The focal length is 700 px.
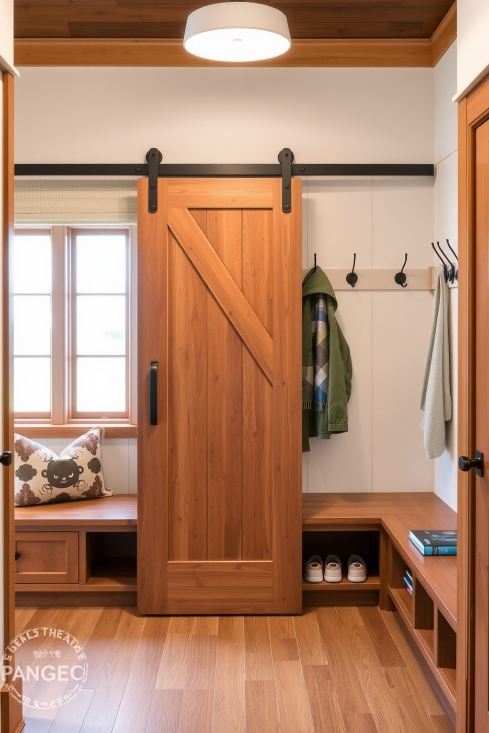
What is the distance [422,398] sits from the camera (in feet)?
11.8

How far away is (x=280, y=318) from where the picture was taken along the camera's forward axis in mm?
3294

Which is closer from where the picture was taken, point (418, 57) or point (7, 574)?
point (7, 574)

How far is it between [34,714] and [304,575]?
1.52 meters

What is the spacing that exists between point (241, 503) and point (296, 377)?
0.65 metres

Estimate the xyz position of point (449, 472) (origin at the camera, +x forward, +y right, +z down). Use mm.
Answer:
(3523, 1027, 532)

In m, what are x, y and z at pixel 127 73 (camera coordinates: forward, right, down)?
(3.69, -0.61, -1.53)

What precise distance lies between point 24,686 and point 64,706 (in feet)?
0.78

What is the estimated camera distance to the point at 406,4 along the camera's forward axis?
3265 mm

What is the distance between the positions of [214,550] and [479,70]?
7.60ft

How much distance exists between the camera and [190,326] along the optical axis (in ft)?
10.9

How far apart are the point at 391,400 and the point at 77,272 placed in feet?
6.11

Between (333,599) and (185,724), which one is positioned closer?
(185,724)

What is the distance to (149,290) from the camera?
3.29 meters

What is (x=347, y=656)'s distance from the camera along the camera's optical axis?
2.88 metres

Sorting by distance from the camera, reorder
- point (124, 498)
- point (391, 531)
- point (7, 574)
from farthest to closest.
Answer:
point (124, 498)
point (391, 531)
point (7, 574)

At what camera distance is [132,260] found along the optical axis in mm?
3875

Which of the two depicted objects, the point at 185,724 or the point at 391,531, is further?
the point at 391,531

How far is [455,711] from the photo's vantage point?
7.14 feet

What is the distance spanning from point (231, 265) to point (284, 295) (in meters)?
0.28

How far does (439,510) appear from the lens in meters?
3.47

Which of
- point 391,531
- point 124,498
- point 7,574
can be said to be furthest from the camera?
point 124,498

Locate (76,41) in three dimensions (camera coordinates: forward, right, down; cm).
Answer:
(365, -87, -169)
